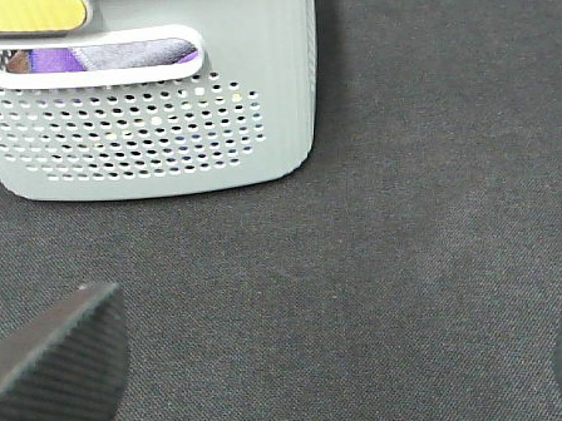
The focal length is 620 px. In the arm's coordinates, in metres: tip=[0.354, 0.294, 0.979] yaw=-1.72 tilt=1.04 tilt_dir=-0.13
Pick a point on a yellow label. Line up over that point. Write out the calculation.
Yellow label: pixel (13, 10)
Going straight down, the gripper lands: below the picture
Error right in the picture ≈ -0.154 m
Error up in the picture ≈ 0.188 m
Picture right, in the arm's axes = (cos(yaw), sin(yaw)) = (cos(-1.72), sin(-1.72)) = (-0.149, -0.989)
Picture up, in the arm's axes = (-sin(yaw), cos(yaw)) = (0.989, -0.149)
Move = error right × picture right + error up × picture up = -0.154 × (-0.149, -0.989) + 0.188 × (0.989, -0.149) = (0.209, 0.124) m
Target = tip + move = (0.354, 0.294) + (0.209, 0.124) = (0.563, 0.418) m
Length of the move = √(0.209² + 0.124²) = 0.243 m
Lined up to begin with (within 0.02 m)? 0.243 ≥ 0.02, so no
